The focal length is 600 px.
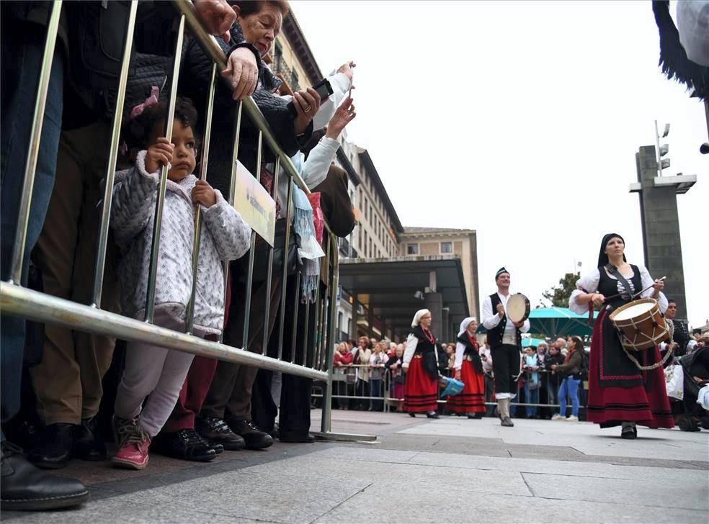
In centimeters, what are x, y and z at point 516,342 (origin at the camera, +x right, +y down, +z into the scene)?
(218, 108, 799)

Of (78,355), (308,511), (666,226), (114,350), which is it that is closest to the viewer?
(308,511)

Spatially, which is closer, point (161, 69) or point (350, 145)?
point (161, 69)

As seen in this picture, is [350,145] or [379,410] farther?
[350,145]

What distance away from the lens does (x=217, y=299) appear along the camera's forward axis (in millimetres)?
2176

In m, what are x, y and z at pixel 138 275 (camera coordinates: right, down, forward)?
(-0.69, 0.04, 1.91)

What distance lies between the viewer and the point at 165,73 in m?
2.20

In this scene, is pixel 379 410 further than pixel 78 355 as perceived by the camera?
Yes

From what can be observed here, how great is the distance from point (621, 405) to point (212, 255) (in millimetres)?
4510

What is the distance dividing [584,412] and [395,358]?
453 centimetres

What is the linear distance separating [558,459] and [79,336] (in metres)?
2.41

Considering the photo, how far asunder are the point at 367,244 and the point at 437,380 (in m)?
40.6

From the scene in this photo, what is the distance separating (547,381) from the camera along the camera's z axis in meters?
14.4

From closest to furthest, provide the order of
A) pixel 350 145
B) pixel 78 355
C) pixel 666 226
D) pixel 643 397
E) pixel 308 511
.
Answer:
pixel 308 511 → pixel 78 355 → pixel 643 397 → pixel 666 226 → pixel 350 145

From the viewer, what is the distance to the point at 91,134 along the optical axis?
2.02 metres

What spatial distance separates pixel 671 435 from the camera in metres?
6.90

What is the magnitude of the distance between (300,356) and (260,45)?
5.88ft

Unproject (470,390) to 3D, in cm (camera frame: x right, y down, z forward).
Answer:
(222, 247, 1146)

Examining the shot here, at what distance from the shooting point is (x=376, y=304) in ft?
112

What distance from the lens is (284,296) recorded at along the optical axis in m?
2.94

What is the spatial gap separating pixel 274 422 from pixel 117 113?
8.68 feet

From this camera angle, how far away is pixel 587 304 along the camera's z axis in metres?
5.85

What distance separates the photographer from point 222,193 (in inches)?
92.3
